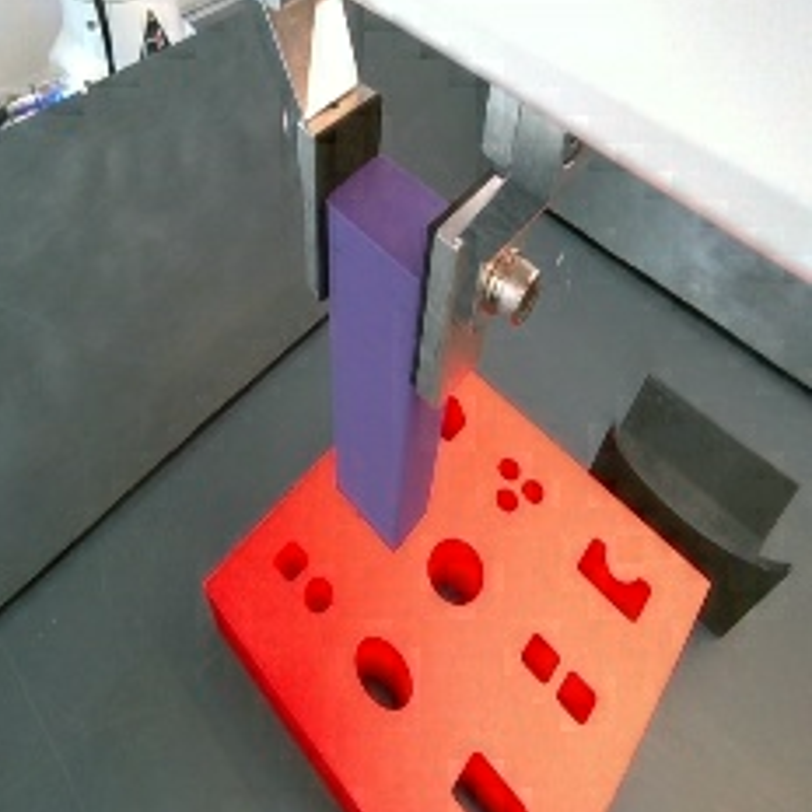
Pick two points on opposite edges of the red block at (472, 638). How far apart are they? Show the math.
True size ≈ 22.8 cm
Edge pixels: (333, 786), (607, 497)
Size in the image = √((607 - 333)² + (786 - 497)²) = 398 px
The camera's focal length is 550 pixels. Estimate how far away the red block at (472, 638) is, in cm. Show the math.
Distance from the camera = focal length · true size / size in the image = 550 · 22.8 / 398 = 31.5 cm
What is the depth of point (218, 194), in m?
0.45
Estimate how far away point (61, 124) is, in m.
0.37
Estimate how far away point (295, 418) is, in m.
0.47
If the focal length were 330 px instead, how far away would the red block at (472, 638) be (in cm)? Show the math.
Distance from the camera = focal length · true size / size in the image = 330 · 22.8 / 398 = 18.9 cm
